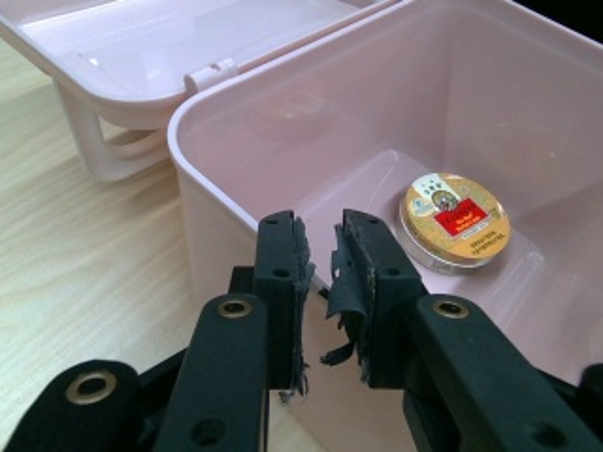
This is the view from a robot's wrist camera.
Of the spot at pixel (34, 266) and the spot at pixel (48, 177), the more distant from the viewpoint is the spot at pixel (48, 177).
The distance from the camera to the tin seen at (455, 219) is 11 inches.
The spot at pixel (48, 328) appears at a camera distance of 8 inches.
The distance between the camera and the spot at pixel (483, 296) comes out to 10 inches.
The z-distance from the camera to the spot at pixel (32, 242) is 9 inches.
